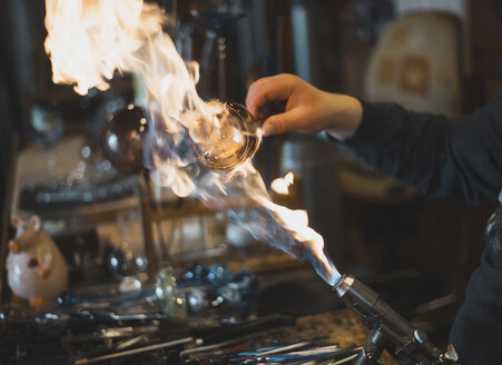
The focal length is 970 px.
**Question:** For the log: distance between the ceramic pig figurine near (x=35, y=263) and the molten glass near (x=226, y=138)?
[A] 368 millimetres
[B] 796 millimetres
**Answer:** A

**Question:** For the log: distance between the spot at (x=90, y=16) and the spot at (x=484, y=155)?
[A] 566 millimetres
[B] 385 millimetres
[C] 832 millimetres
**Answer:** A

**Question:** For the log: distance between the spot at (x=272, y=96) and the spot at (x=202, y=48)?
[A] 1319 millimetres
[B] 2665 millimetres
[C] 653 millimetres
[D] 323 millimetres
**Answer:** D

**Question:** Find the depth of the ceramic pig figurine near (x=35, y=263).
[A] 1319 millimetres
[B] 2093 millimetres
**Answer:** A

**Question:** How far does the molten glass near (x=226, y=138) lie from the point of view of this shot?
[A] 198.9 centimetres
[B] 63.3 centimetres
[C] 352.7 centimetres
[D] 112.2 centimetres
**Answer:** D

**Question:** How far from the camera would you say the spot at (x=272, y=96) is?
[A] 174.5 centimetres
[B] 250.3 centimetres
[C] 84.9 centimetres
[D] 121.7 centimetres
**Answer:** D

